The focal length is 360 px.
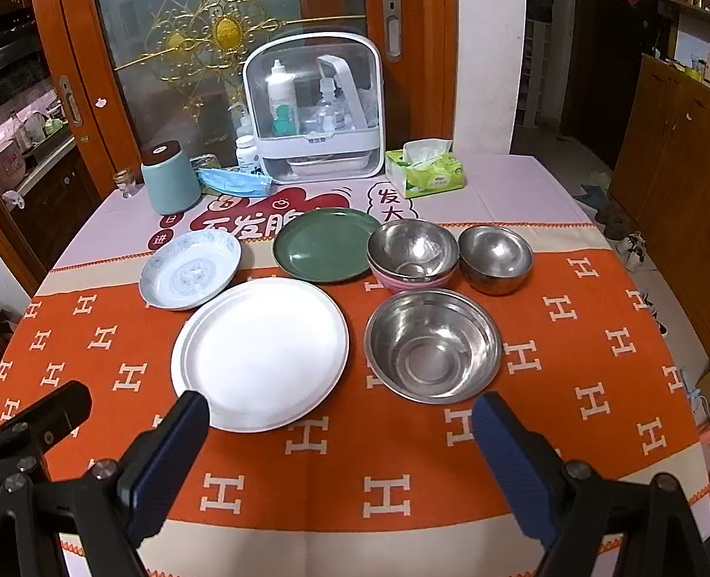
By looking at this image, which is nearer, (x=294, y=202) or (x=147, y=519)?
(x=147, y=519)

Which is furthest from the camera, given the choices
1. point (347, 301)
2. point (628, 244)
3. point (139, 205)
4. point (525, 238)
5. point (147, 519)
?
point (628, 244)

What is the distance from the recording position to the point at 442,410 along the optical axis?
0.371m

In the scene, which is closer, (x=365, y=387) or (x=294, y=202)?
(x=365, y=387)

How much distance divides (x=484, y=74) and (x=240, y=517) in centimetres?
89.6

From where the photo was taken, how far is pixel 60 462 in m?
0.310

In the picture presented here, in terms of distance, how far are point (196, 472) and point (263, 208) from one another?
488 millimetres

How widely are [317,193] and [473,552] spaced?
0.638 meters

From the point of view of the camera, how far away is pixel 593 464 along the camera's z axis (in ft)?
0.990

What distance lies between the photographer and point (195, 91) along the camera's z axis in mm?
695

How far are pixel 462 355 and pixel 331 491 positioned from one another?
215 millimetres

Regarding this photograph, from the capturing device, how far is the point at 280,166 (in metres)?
0.687

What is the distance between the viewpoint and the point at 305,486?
31.9 centimetres

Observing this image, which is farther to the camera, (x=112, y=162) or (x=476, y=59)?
(x=112, y=162)

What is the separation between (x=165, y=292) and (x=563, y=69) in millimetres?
3496

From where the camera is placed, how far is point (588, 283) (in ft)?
1.593

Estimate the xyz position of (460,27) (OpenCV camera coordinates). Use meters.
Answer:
(0.228, -0.548, 0.580)

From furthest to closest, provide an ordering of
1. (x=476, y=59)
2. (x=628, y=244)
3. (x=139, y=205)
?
(x=628, y=244)
(x=139, y=205)
(x=476, y=59)

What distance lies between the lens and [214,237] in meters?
0.569

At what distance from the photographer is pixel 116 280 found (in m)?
0.546

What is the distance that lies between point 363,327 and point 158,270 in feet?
1.168

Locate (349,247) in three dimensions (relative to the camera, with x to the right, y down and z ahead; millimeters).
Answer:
(-9, -65, 556)

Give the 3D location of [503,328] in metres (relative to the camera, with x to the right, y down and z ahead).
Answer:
(0.196, 0.052, 0.442)
